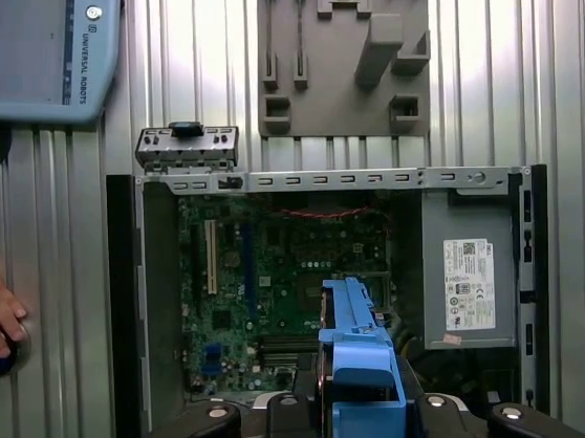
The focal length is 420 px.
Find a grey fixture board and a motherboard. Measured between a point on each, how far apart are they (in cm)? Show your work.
Grey fixture board: pixel (315, 108), depth ≈ 49.8 cm
Motherboard: pixel (258, 258), depth ≈ 48.8 cm
Offset across the image ≈ 19.1 cm
Depth offset = 49.8 - 48.8 = 1.0 cm
Total distance = √(offset across the image² + depth offset²) = √(19.1² + 1.0²) = 19.1 cm
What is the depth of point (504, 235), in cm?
35.2
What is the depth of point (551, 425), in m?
0.10
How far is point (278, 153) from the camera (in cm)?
50.5
